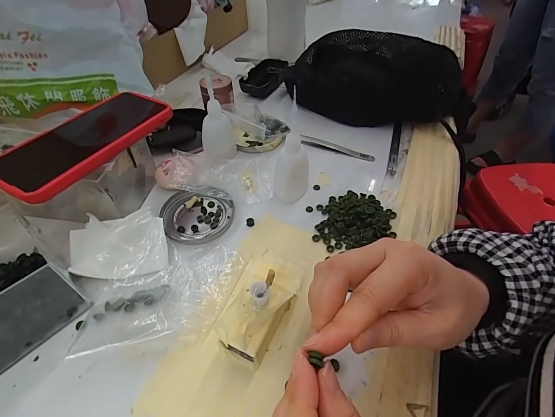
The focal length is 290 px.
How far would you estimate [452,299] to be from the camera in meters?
0.174

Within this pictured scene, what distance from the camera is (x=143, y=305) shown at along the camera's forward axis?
25.8 cm

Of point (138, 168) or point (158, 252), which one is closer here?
point (158, 252)

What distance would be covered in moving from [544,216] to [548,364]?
715 mm

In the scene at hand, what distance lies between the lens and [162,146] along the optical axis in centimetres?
40.5

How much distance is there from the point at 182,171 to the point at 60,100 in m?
0.204

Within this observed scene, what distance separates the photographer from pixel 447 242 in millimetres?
256

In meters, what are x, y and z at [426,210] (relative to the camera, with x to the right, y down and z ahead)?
(0.163, 0.002, 0.319)

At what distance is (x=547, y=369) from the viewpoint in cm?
20.9

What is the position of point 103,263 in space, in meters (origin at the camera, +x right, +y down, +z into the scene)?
(-0.166, 0.053, 0.279)

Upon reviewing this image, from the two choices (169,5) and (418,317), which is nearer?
(418,317)

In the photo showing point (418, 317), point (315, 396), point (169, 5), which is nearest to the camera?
point (315, 396)

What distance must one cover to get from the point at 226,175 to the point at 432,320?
0.267m

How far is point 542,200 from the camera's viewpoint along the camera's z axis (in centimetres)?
75.5

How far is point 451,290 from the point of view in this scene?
0.174 meters

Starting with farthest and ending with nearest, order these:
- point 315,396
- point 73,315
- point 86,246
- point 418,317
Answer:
point 86,246
point 73,315
point 418,317
point 315,396

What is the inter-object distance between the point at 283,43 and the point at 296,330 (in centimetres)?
57.6

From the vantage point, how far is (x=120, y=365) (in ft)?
0.742

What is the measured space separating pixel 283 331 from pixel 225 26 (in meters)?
0.722

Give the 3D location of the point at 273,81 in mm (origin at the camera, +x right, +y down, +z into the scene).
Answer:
(-8, -224, 517)

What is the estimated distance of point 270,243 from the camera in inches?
11.83

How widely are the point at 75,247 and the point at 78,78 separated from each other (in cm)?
25.4

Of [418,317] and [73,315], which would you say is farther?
[73,315]
